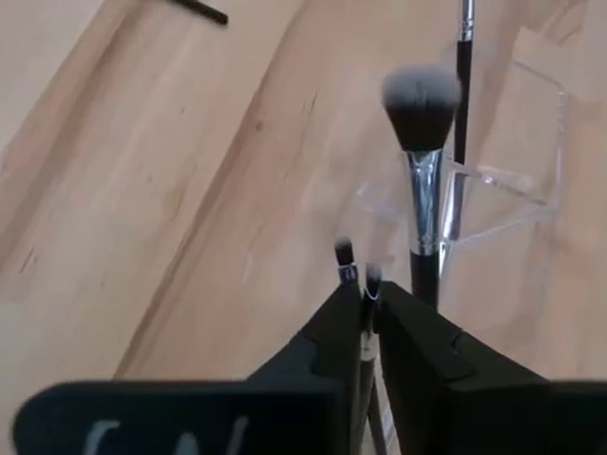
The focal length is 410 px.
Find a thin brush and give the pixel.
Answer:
(372, 288)

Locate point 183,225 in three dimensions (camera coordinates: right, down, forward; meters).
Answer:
(-0.058, -0.001, 0.206)

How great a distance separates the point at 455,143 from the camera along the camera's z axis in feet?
0.792

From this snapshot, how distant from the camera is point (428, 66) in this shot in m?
0.249

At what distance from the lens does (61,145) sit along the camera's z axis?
0.205 metres

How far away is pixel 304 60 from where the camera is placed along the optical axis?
0.237 metres

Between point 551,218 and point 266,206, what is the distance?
175mm

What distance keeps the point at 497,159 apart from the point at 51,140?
244mm

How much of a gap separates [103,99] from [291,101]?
0.096 meters

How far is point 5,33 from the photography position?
0.696ft

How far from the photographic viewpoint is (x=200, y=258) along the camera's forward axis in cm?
20.4

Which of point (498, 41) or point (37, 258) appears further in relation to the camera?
point (498, 41)

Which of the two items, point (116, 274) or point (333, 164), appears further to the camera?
point (333, 164)

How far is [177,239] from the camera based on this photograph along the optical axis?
0.204m

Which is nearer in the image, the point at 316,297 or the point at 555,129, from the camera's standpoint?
the point at 316,297

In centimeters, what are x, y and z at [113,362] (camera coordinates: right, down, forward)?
(-8.5, 6.0, 18.8)

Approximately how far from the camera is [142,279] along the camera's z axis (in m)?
0.197

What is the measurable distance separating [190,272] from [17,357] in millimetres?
78
